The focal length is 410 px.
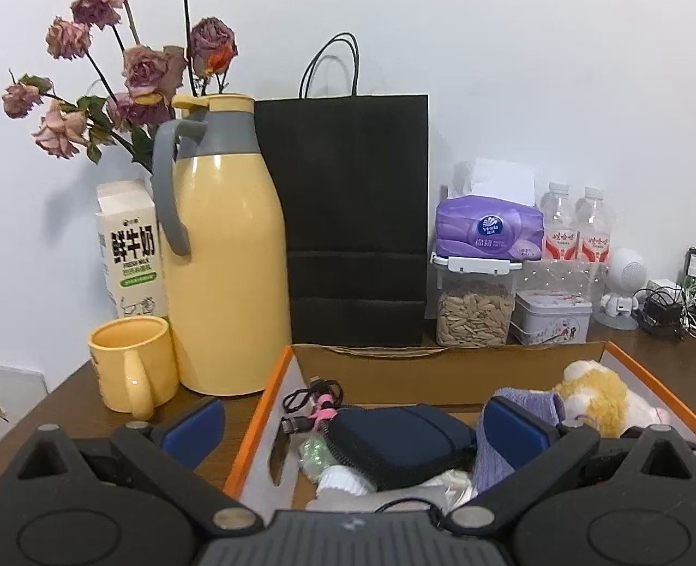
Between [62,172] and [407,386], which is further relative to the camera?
[62,172]

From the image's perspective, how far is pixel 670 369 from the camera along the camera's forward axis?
423 mm

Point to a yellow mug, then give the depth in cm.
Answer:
[132, 363], 33.8 cm

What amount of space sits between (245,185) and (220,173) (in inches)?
1.11

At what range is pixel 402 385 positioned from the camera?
379 mm

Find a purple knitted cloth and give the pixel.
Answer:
(527, 407)

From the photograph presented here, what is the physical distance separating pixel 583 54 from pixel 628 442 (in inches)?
27.21

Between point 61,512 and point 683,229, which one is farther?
point 683,229

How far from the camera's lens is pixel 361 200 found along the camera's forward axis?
1.645 ft

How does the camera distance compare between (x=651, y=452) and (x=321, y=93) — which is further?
(x=321, y=93)

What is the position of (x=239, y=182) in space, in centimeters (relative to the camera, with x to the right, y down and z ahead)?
(-10.6, -9.8, 38.0)

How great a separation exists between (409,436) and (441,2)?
61.1 cm

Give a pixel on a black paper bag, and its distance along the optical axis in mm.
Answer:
(358, 219), 508 mm

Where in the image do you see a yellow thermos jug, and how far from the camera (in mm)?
[225,257], 378 mm

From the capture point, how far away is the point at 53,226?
0.64 meters

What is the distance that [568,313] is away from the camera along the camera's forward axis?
1.643 feet

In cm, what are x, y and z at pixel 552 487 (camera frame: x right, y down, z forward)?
(4.0, 4.0, 6.5)

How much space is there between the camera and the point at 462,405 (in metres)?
0.39

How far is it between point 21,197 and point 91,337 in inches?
20.68

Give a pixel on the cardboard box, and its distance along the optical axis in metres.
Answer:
[445, 371], 0.372 metres

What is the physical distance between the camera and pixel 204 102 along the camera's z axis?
0.35 m

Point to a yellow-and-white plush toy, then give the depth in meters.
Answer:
(601,396), 0.230 meters

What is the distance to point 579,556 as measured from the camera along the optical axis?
42mm
